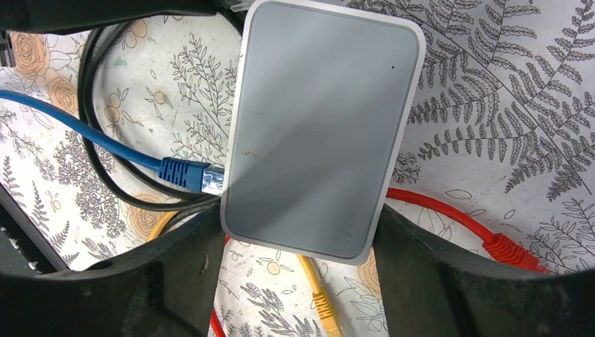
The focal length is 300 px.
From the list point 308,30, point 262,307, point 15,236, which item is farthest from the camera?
point 15,236

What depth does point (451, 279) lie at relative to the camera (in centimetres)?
6.9

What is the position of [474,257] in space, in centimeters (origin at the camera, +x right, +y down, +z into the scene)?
(4.7, 2.3, 8.1)

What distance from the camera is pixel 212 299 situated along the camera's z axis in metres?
0.12

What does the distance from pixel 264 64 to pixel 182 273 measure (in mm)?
80

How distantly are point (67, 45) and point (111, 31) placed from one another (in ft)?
0.13

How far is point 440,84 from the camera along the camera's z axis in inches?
5.79

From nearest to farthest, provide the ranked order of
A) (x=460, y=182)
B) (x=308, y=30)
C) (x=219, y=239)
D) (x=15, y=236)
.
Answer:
(x=308, y=30)
(x=219, y=239)
(x=460, y=182)
(x=15, y=236)

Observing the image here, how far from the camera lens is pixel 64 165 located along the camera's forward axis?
0.752ft

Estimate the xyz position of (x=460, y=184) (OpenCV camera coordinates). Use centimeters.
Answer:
(8.3, 0.7, 15.6)

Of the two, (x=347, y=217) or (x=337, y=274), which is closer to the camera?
(x=347, y=217)

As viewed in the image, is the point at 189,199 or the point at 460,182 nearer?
the point at 460,182

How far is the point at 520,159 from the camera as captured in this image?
145 millimetres

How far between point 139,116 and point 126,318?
0.17 metres

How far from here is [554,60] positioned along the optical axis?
13.2 cm

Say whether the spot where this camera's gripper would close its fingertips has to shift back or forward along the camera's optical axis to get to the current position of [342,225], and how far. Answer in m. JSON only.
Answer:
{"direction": "back", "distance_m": 0.018}

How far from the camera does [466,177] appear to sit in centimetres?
15.4

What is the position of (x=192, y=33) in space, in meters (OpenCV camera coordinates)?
(-0.063, -0.081, 0.175)

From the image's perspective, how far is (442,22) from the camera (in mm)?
140

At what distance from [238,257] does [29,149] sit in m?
0.19

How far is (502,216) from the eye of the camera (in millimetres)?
154

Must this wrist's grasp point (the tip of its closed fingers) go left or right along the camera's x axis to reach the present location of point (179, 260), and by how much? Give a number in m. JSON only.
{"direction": "left", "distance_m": 0.035}

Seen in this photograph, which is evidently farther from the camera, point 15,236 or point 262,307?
point 15,236

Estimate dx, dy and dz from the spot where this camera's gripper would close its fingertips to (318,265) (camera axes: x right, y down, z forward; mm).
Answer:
(12, 40, 41)

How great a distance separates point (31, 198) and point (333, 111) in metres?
0.27

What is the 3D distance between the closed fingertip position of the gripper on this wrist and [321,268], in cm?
6.1
